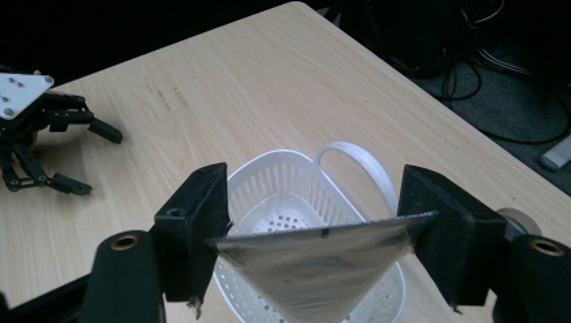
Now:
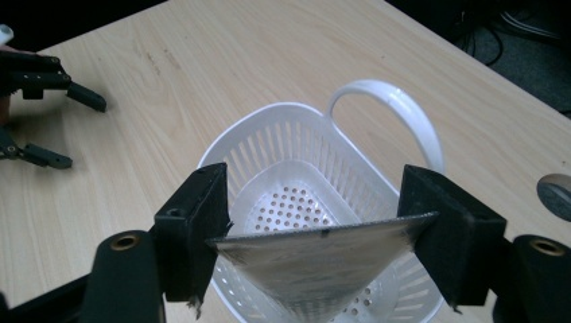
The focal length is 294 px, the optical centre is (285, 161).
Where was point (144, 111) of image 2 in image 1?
[156, 143]
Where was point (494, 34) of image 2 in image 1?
[474, 68]
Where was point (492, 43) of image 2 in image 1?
[471, 77]
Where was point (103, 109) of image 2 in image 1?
[119, 141]
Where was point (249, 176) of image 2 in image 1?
[250, 207]
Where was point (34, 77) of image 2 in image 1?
[63, 114]
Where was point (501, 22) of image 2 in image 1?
[480, 58]
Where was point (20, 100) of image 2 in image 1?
[46, 132]
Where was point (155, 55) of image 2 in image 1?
[166, 93]
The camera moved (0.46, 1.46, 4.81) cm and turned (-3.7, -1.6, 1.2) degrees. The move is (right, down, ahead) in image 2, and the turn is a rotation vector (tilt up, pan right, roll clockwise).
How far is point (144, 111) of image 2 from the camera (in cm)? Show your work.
In image 1: (156, 143)
Lens distortion: small
Without the rotation = (156, 143) rotated by (3.7, 1.6, -1.2) degrees = (164, 127)
Parallax in x = 164 - 144 = 20 px
Pixels from centre = 164 - 285 = -121 px
Depth = (focal length * move right - pixels from centre * move ahead) / parallax = (294 * 0.46 - (-121) * 4.81) / 20 = (135.24 - (-582.01)) / 20 = 717.25 / 20 = 35.9 cm
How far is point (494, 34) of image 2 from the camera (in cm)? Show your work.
In image 1: (474, 68)
Lens distortion: small
Without the rotation = (474, 68) rotated by (3.7, 1.6, -1.2) degrees = (488, 40)
Parallax in x = 488 - 494 = -6 px, too small to triangulate
Depth by eye ≈ 133.2 cm
